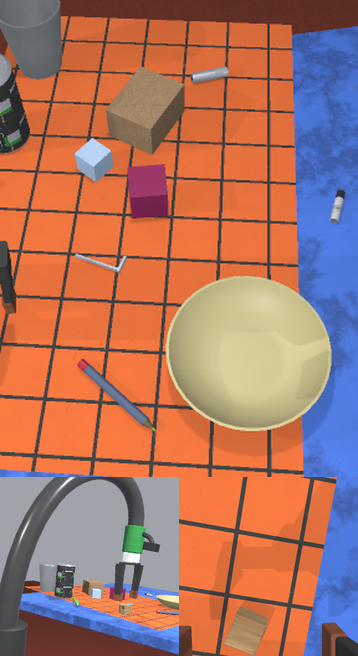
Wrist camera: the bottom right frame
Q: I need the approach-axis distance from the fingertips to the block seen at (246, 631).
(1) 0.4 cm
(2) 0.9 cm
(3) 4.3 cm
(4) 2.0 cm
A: (4) 2.0 cm
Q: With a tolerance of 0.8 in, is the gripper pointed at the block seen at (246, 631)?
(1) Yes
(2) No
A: (1) Yes
